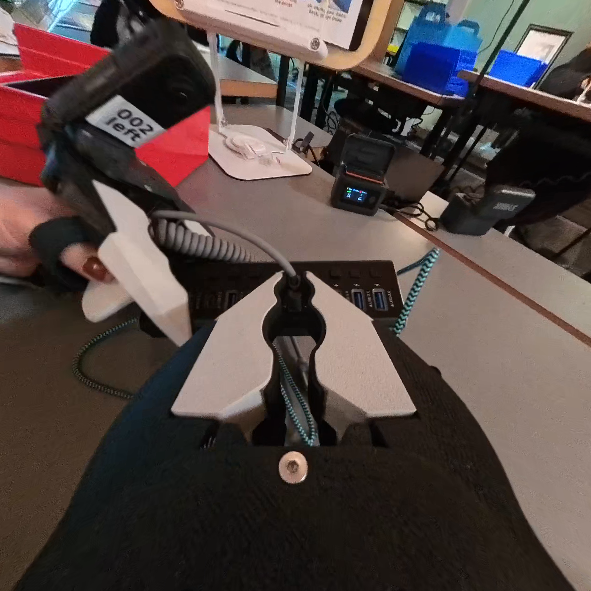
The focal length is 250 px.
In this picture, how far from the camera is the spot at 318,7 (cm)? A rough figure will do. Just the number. 32
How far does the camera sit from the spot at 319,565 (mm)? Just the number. 39
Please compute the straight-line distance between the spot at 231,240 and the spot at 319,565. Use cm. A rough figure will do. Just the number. 29
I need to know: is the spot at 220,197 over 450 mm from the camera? No.
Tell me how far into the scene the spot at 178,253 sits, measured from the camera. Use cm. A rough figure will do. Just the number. 16
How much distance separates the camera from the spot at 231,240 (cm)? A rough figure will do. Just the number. 29
